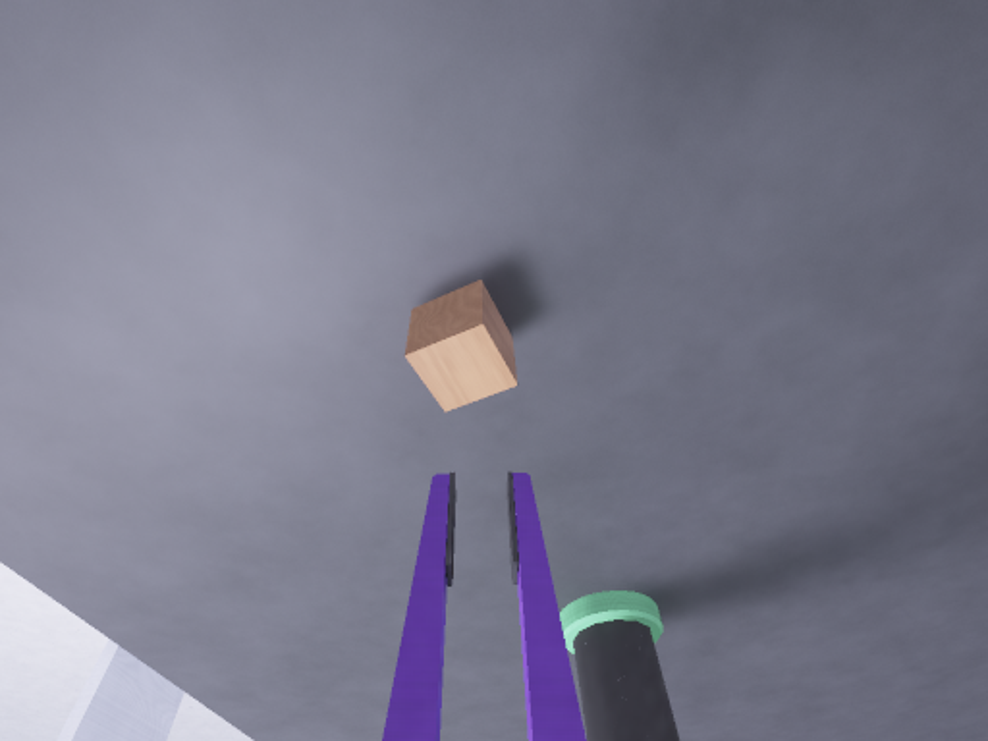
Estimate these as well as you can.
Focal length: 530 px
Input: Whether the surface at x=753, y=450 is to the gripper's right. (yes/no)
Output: Yes
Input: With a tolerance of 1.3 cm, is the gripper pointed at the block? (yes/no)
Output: No
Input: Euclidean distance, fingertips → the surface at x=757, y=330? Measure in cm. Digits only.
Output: 21.1
